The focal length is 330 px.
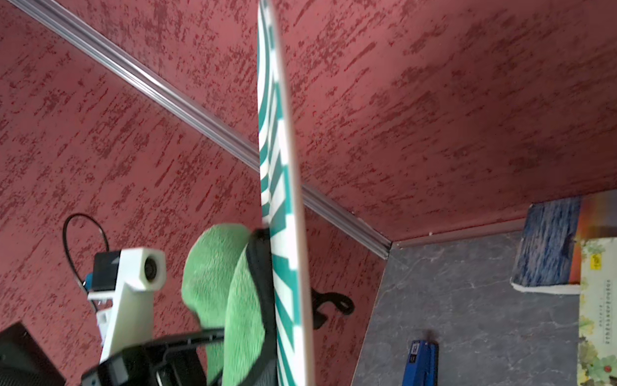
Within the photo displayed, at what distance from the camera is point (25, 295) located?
1.700 feet

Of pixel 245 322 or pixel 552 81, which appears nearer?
pixel 245 322

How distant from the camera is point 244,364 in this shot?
197 millimetres

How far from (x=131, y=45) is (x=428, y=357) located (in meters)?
0.74

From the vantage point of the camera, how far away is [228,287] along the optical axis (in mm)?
235

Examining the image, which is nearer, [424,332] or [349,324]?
[424,332]

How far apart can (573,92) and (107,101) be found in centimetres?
73.2

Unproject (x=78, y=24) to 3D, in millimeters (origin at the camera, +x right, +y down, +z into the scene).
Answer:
(-420, -282, 631)

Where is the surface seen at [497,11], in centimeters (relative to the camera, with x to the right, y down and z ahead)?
(18.9, -16.7, 35.0)

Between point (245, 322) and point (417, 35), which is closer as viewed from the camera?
point (245, 322)

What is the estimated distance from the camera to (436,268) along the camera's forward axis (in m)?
0.67

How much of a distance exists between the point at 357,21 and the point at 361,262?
1.852ft

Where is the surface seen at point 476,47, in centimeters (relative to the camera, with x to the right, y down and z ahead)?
(18.7, -14.9, 38.7)

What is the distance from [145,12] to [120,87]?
17.9 cm

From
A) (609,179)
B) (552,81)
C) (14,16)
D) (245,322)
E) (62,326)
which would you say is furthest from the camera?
(14,16)

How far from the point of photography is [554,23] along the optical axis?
33.9cm

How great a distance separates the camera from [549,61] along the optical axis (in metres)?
0.37

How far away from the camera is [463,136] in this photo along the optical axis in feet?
1.63

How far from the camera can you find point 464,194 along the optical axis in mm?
602

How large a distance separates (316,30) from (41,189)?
1.684 feet

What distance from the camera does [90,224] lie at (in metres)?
0.59

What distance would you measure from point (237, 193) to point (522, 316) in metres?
0.56

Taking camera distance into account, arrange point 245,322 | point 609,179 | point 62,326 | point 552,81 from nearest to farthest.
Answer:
1. point 245,322
2. point 552,81
3. point 609,179
4. point 62,326
